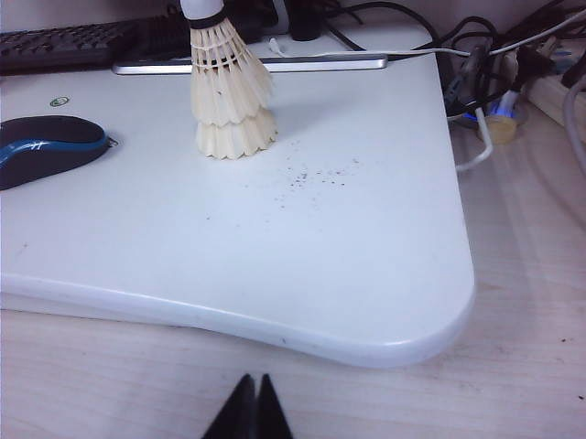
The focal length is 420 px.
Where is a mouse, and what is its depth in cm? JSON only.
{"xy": [41, 146], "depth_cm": 30.3}
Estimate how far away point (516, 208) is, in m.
0.321
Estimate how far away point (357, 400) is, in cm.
21.8
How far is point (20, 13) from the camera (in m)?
0.604
